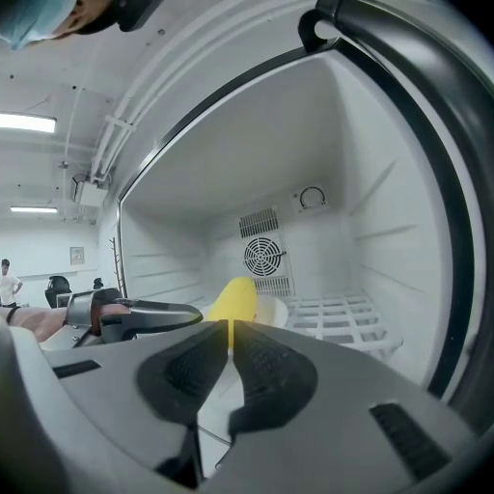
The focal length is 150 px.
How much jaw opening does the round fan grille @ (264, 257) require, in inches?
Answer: ~3.2 inches.
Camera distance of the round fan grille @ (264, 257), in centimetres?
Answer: ~29.5 centimetres.
